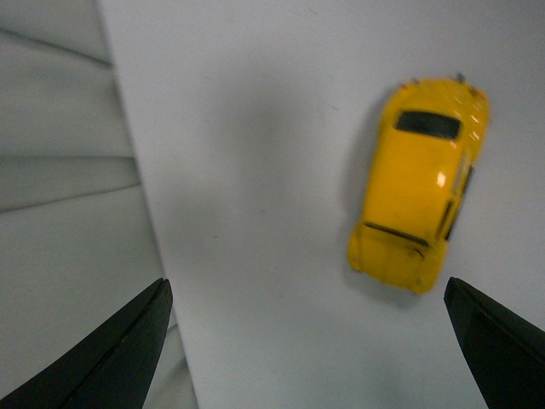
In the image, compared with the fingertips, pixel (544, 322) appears lower.
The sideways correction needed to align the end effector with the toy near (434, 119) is 6 centimetres to the right.
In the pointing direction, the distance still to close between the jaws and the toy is 6 centimetres.
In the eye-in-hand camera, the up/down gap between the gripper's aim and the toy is 3 centimetres up.
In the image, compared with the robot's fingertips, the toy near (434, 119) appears higher.
